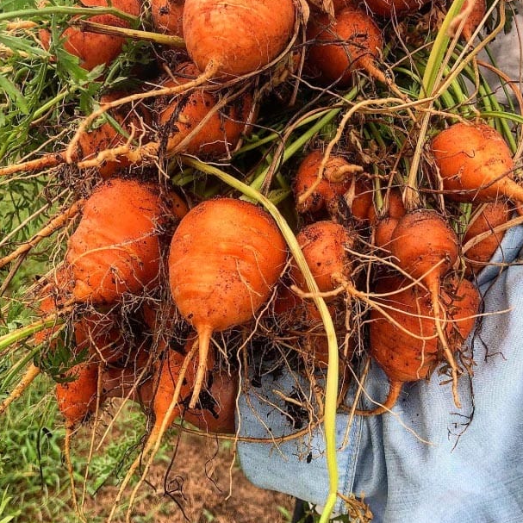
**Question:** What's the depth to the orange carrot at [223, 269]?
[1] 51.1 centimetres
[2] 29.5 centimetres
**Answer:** [2] 29.5 centimetres

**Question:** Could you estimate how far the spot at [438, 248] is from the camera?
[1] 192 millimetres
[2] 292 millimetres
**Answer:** [2] 292 millimetres

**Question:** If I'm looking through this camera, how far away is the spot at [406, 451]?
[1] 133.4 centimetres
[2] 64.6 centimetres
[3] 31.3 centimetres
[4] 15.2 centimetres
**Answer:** [3] 31.3 centimetres

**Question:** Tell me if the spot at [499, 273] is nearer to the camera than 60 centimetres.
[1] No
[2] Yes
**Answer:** [2] Yes

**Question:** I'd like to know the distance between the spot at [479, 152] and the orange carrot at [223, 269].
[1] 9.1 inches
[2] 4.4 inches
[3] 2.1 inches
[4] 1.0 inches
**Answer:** [2] 4.4 inches

